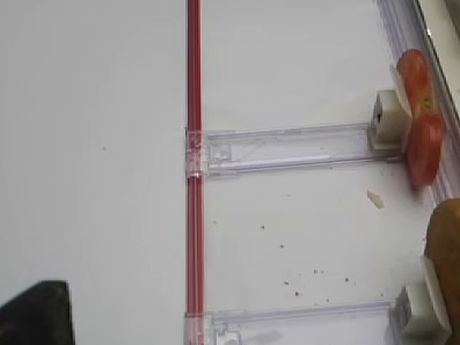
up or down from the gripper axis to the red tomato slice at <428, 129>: down
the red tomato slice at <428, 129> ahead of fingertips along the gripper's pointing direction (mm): 227
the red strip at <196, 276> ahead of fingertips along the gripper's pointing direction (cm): 20.5
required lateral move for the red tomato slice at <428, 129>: right
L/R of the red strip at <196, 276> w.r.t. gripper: left
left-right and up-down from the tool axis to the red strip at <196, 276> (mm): left by 42, down by 110
